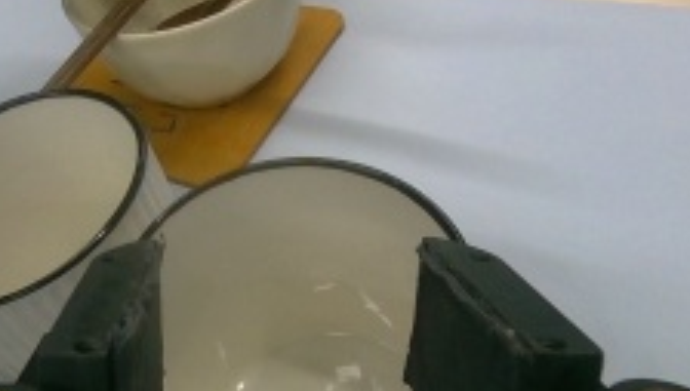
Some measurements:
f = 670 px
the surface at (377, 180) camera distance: 17.8 centimetres
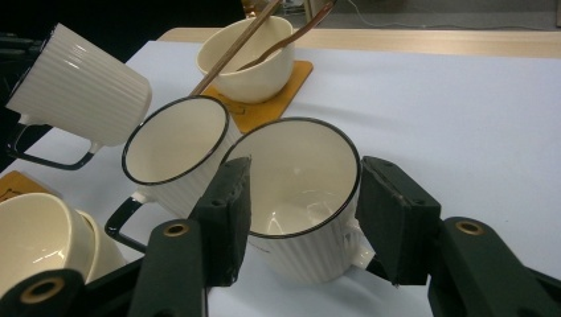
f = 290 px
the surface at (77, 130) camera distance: 26.9 centimetres
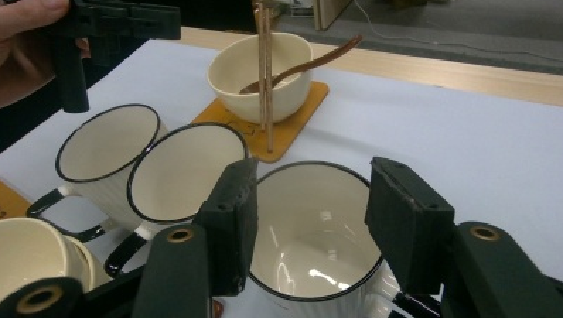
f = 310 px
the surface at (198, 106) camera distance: 42.2 centimetres
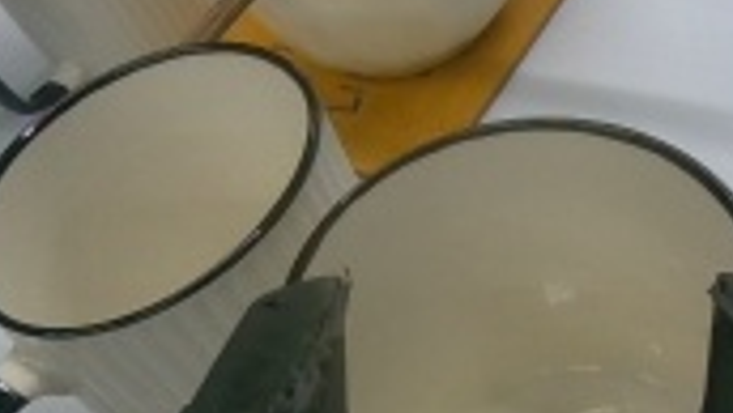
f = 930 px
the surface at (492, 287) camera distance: 21.9 centimetres
